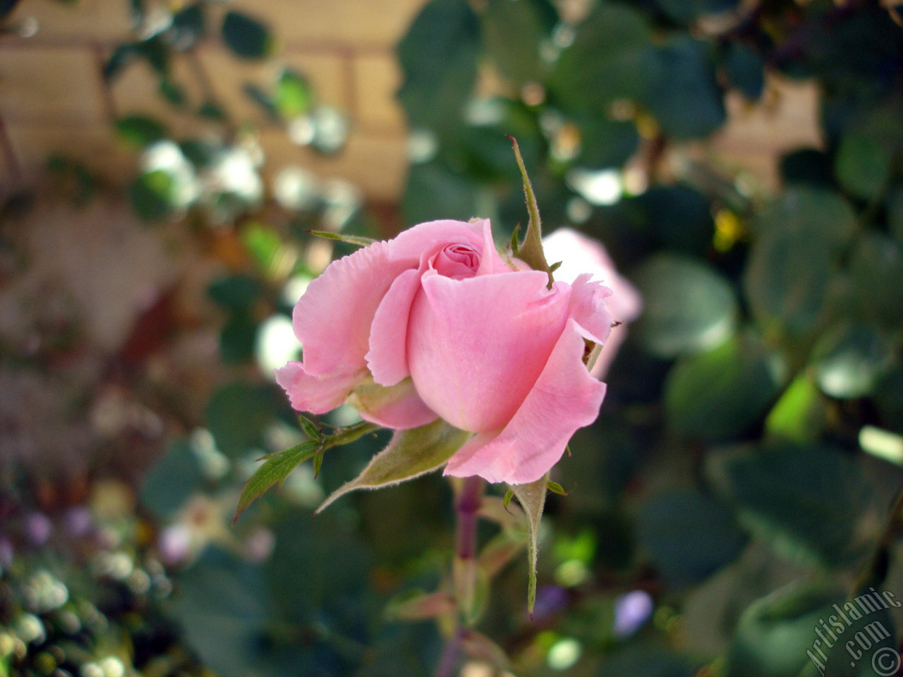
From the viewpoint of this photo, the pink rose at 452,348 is 14.9 centimetres away.
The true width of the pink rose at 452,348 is 6.1 centimetres.
